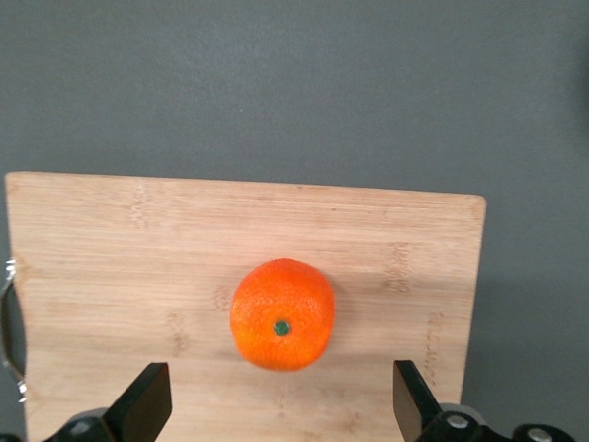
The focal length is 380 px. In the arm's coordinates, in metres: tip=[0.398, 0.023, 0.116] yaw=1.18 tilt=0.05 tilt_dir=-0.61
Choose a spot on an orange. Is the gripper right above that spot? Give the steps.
Orange: pixel (283, 302)
Going straight down, the gripper lands at: (290, 334)
Offset right in the image ≈ -0.004 m
Offset up in the image ≈ 0.019 m
Image right, in the arm's axes = (cos(yaw), sin(yaw)) = (cos(1.18), sin(1.18)) = (0.381, 0.925)
Image up, in the arm's axes = (-sin(yaw), cos(yaw)) = (-0.925, 0.381)
Move = offset right × image right + offset up × image up = -0.004 × (0.381, 0.925) + 0.019 × (-0.925, 0.381) = (-0.019, 0.004) m
Goal = tip + move = (0.398, 0.023) + (-0.019, 0.004) = (0.379, 0.027) m
Length of the move = √((-0.019)² + 0.004²) = 0.019 m
Lined up (within 0.02 m)? 0.019 < 0.02, so yes
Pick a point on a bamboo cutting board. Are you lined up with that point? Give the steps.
Bamboo cutting board: pixel (131, 264)
Going straight down, the gripper lands at: (290, 334)
Offset right in the image ≈ -0.115 m
Offset up in the image ≈ 0.033 m
Image right, in the arm's axes = (cos(yaw), sin(yaw)) = (cos(1.18), sin(1.18)) = (0.381, 0.925)
Image up, in the arm's axes = (-sin(yaw), cos(yaw)) = (-0.925, 0.381)
Move = offset right × image right + offset up × image up = -0.115 × (0.381, 0.925) + 0.033 × (-0.925, 0.381) = (-0.074, -0.094) m
Goal = tip + move = (0.398, 0.023) + (-0.074, -0.094) = (0.324, -0.071) m
Length of the move = √((-0.074)² + (-0.094)²) = 0.120 m
Lined up (within 0.02 m)? 0.120 ≥ 0.02, so no
